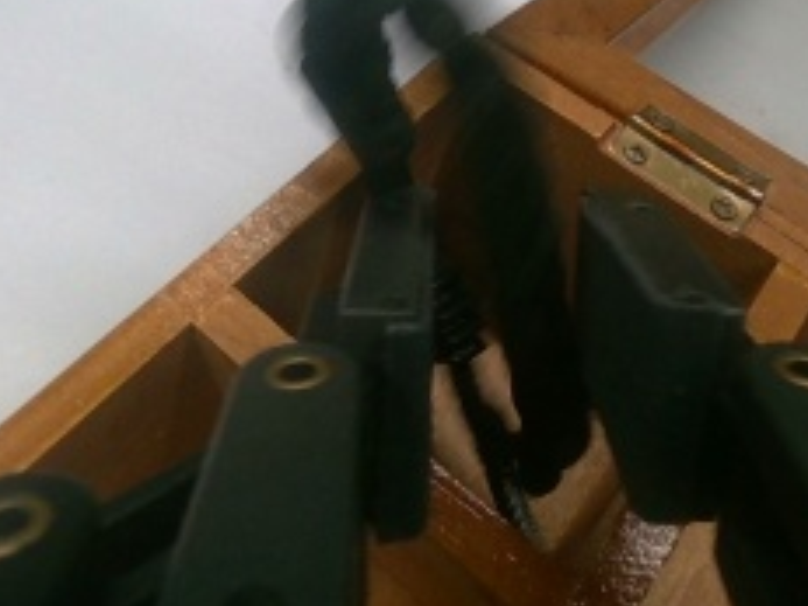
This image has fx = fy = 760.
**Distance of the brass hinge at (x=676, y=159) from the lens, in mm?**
Estimated at 124 millimeters.

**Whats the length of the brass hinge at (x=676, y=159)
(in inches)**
around 1.0 inches

